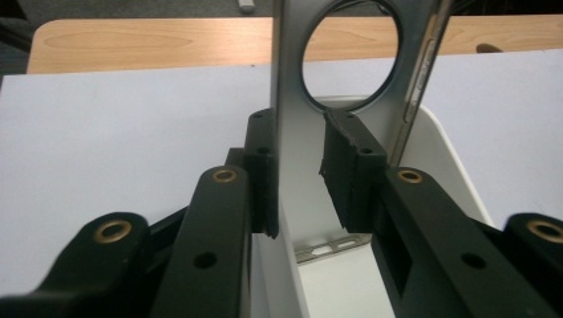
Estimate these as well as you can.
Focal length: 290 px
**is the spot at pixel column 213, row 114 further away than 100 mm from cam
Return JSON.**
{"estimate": true}

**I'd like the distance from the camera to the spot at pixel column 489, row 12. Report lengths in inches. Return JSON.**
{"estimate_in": 46.4}

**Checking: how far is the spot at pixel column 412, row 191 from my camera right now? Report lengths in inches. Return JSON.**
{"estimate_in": 2.9}

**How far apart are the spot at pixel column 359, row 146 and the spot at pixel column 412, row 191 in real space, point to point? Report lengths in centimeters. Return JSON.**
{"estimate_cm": 2.1}

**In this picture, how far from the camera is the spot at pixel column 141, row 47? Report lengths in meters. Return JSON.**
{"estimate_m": 0.296}

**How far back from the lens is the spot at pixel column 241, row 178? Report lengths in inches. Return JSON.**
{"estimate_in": 3.2}

